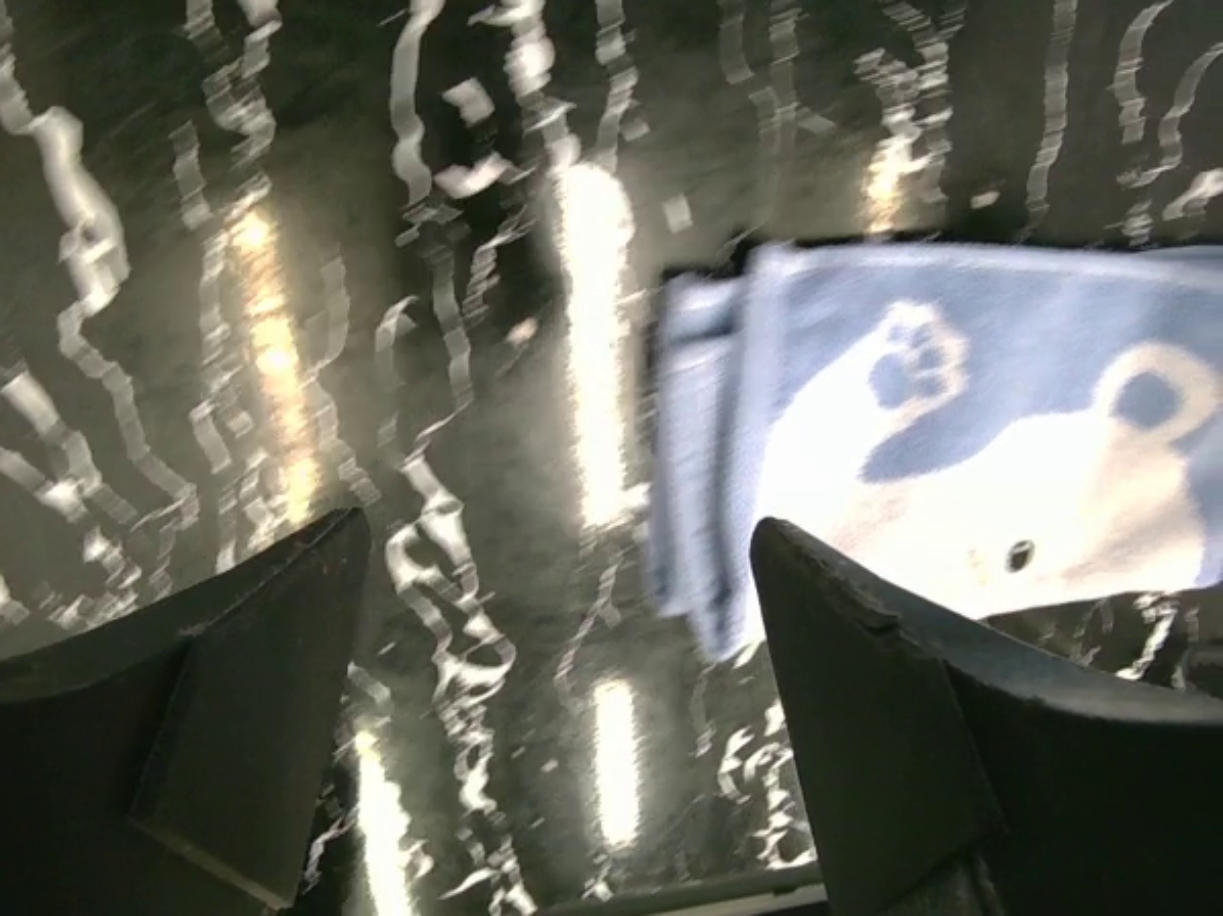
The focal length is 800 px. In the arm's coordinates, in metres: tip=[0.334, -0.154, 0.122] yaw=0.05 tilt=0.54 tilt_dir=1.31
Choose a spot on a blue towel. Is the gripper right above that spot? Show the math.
Blue towel: at (988, 424)
Where the gripper would land: (502, 373)
Offset right in the picture ≈ 0.161 m
Offset up in the picture ≈ -0.018 m
Picture right, in the arm's axes = (cos(yaw), sin(yaw)) = (cos(0.05), sin(0.05)) = (0.999, 0.050)
Picture up, in the arm's axes = (-sin(yaw), cos(yaw)) = (-0.050, 0.999)
Move = offset right × picture right + offset up × picture up = 0.161 × (0.999, 0.050) + (-0.018) × (-0.050, 0.999) = (0.162, -0.010) m
Target = tip + move = (0.334, -0.154) + (0.162, -0.010) = (0.496, -0.164) m
Distance to move = √(0.162² + (-0.010)²) = 0.162 m
Lined up (within 0.02 m)? 0.162 ≥ 0.02, so no
